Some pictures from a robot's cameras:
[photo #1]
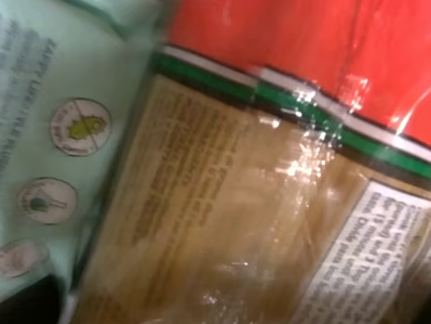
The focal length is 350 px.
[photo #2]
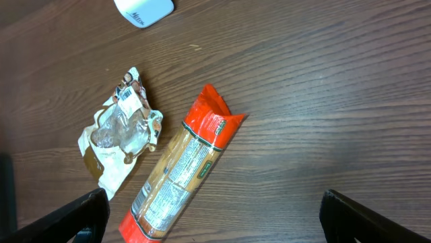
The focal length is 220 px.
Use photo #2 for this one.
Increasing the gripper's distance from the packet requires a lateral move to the right.
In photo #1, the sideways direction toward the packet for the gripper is left.
